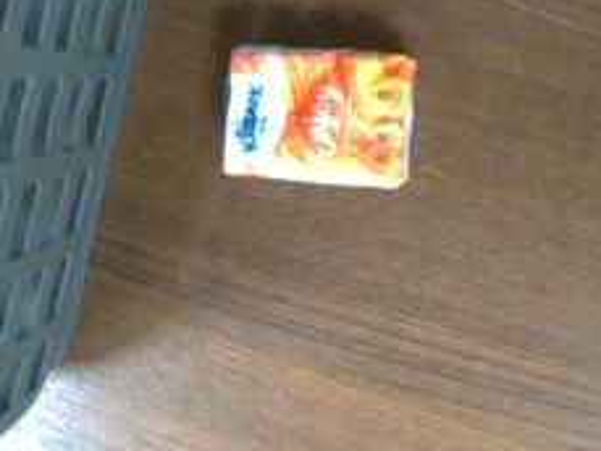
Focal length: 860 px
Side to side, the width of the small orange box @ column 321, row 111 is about 53 millimetres.
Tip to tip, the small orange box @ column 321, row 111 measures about 75 millimetres.
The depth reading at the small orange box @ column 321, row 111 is 342 millimetres.
